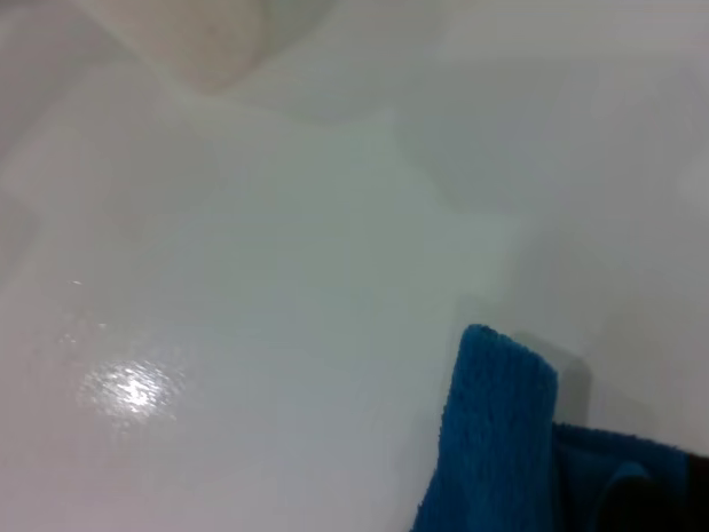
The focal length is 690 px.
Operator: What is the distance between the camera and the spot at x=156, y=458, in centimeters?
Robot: 25.1 cm
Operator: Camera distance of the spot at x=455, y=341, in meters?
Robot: 0.230 m
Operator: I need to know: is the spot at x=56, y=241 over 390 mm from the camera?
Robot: nope
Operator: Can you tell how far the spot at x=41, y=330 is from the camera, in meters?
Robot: 0.291 m
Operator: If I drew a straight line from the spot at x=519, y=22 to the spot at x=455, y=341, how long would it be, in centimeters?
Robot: 12.9 cm
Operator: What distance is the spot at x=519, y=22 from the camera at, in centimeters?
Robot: 26.9 cm
